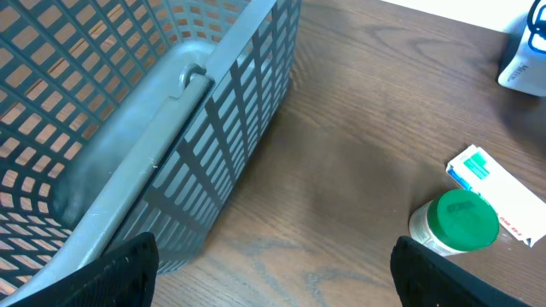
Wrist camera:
**Measure the width of the green-lidded jar seen at (454,224) from the image. Answer in a sentence.**
The span of the green-lidded jar seen at (454,224) from edge to edge is 6 cm.

**The green-lidded jar seen at (454,224) and the white barcode scanner seen at (522,77): distance? Answer in a sentence.**
The estimated distance from the white barcode scanner seen at (522,77) to the green-lidded jar seen at (454,224) is 32 cm.

**I'd like to know which is nearer the camera: the green-lidded jar seen at (454,224) or the white barcode scanner seen at (522,77). Answer in a sentence.**
Of the green-lidded jar seen at (454,224) and the white barcode scanner seen at (522,77), the lower depth value goes to the green-lidded jar.

